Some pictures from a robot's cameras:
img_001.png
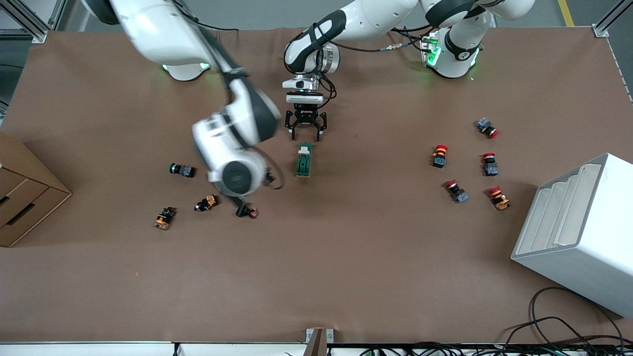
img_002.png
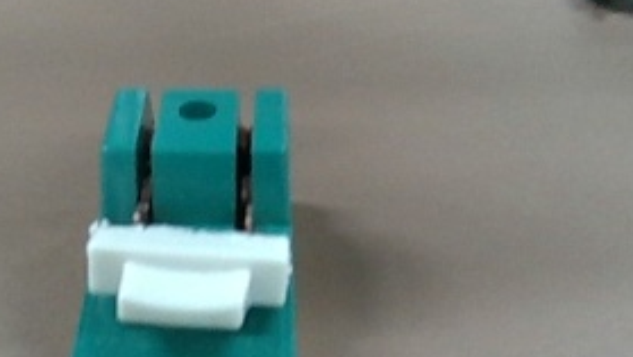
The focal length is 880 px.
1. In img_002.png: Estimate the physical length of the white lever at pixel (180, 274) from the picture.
around 0.038 m
